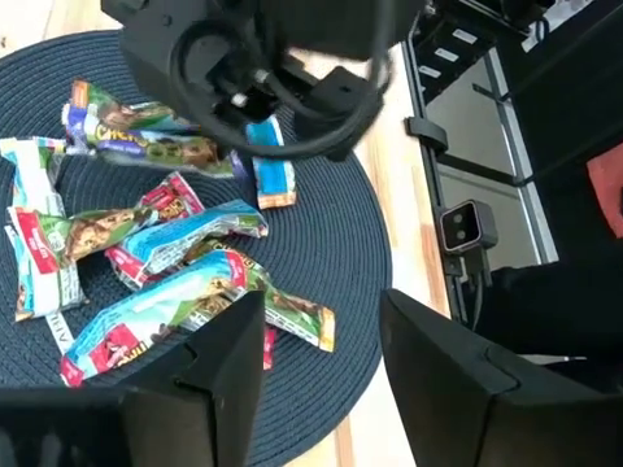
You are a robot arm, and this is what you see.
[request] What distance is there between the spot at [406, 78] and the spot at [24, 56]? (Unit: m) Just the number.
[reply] 0.43
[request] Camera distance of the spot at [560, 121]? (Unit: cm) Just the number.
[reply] 208
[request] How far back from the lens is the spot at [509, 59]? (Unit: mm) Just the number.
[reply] 2431
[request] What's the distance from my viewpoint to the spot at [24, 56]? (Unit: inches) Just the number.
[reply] 12
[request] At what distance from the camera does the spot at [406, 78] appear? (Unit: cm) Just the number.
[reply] 55
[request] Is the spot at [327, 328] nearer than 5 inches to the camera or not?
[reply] no
